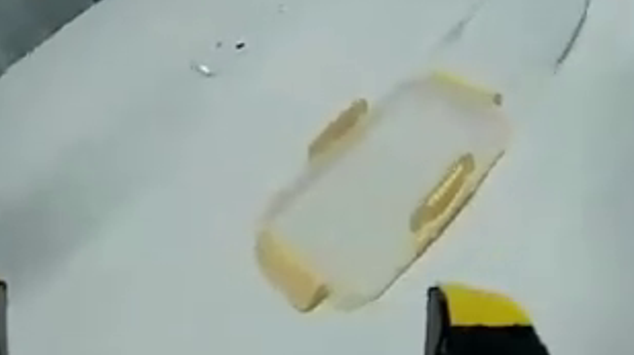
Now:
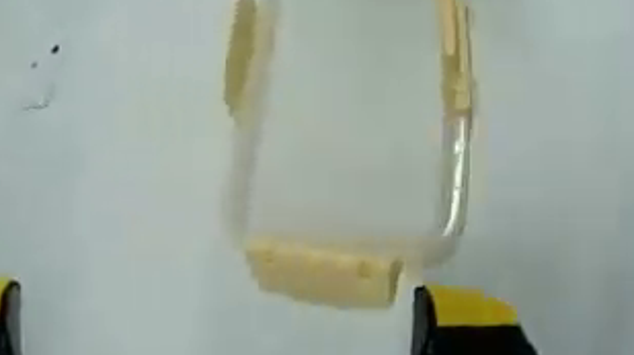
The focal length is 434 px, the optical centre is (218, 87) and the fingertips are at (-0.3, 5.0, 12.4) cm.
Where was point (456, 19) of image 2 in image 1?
[453, 191]
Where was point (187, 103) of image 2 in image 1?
[292, 135]
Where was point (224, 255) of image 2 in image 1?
[246, 236]
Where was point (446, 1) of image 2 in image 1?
[453, 178]
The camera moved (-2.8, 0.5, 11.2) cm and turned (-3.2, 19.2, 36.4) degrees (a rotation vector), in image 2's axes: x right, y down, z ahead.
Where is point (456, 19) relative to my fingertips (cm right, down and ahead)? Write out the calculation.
Match in image 1: (453, 191)
Lens distortion: too large to triangulate
Depth ≈ 16.3 cm
Right of the camera ≈ 10.1 cm
Down from the camera ≈ -2.9 cm
Offset = (right, down, depth) − fingertips = (10.1, -2.9, 16.3) − (-0.3, 5.0, 12.4) = (10.4, -7.9, 3.9) cm
If I closed now, would that point be between the fingertips? no
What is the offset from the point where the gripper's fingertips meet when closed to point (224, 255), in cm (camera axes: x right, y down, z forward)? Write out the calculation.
Match in image 1: (246, 236)
Lens distortion: too large to triangulate
Depth ≈ 19.6 cm
Right of the camera ≈ 0.3 cm
Down from the camera ≈ 8.0 cm
Offset = (right, down, depth) − fingertips = (0.3, 8.0, 19.6) − (-0.3, 5.0, 12.4) = (0.6, 3.0, 7.2) cm
If I closed now, would that point be between the fingertips? no
